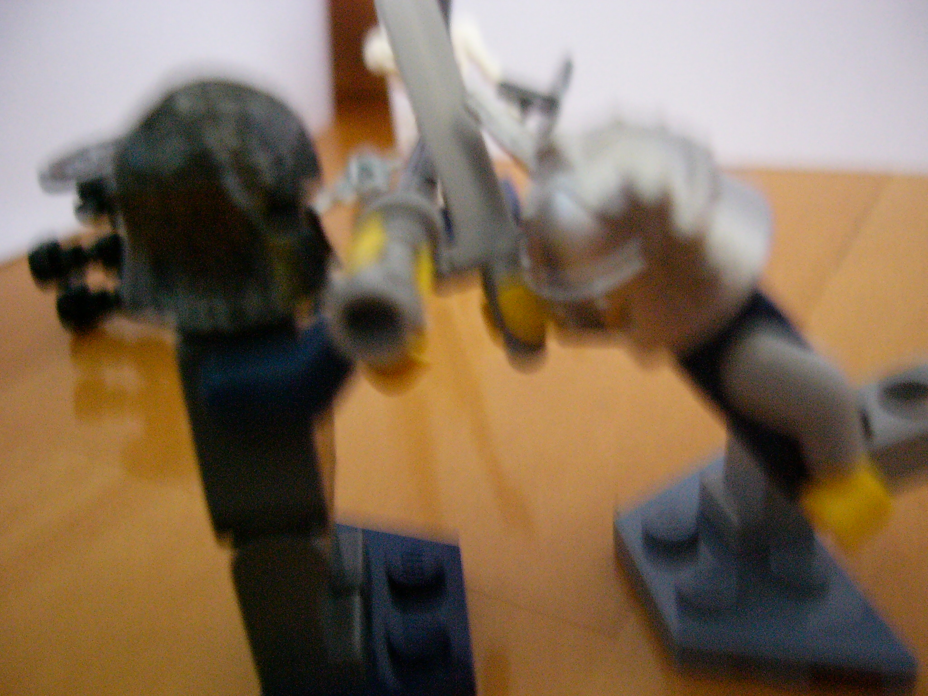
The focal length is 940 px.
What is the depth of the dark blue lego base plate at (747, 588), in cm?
8.4
